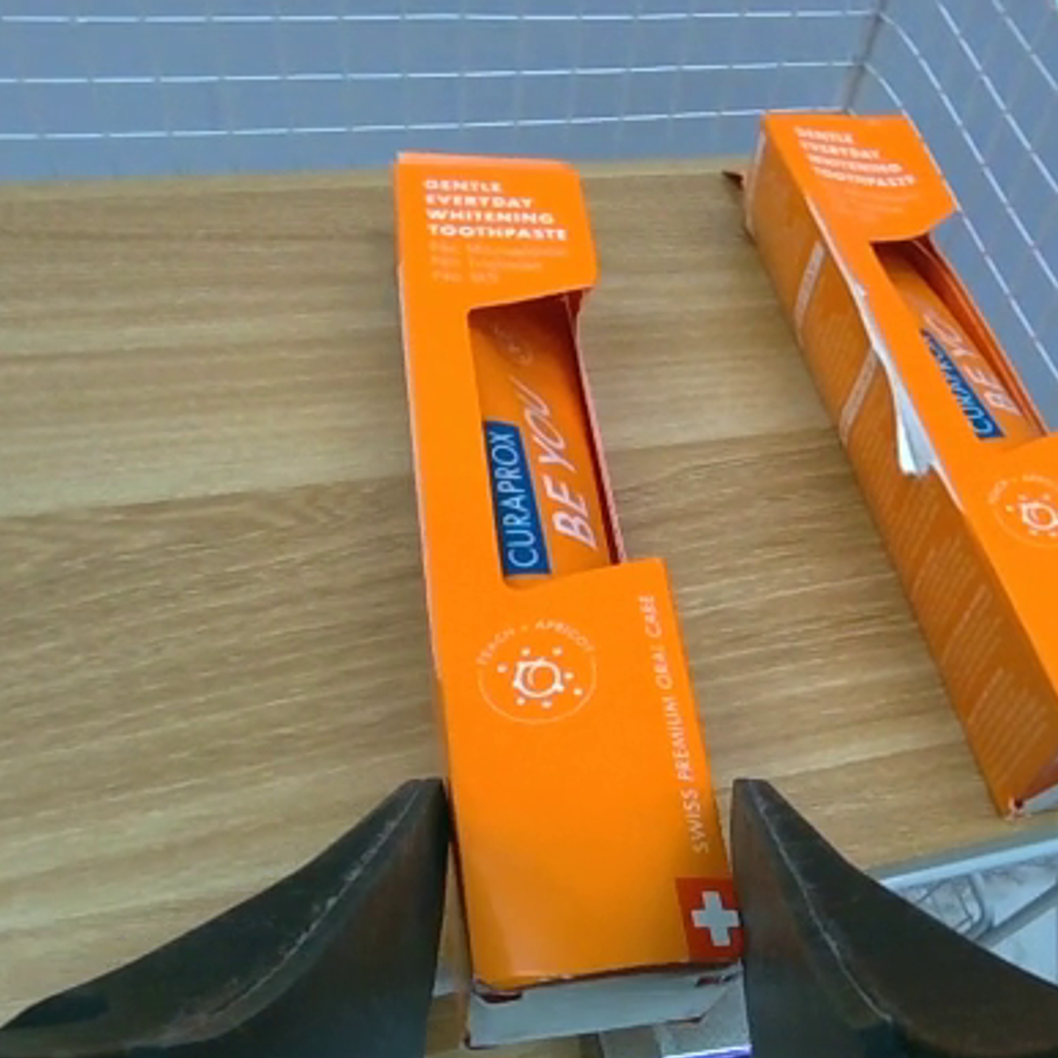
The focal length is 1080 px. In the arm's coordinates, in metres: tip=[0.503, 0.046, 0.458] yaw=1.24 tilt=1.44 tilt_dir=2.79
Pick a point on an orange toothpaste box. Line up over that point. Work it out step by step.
Orange toothpaste box: at (602, 914)
Where the gripper would land: (587, 803)
Gap right in the image ≈ 0.001 m
Gap up in the image ≈ -0.019 m
Image right, in the arm's axes = (cos(yaw), sin(yaw)) = (cos(1.24), sin(1.24)) = (0.325, 0.946)
Image up, in the arm's axes = (-sin(yaw), cos(yaw)) = (-0.946, 0.325)
Move = gap right * image right + gap up * image up = 0.001 * (0.325, 0.946) + (-0.019) * (-0.946, 0.325) = (0.018, -0.005) m
Target = tip + move = (0.503, 0.046) + (0.018, -0.005) = (0.521, 0.041) m
Length of the move = sqrt(0.018^2 + (-0.005)^2) = 0.019 m
Lined up already (within 0.02 m)? 0.019 < 0.02, so yes
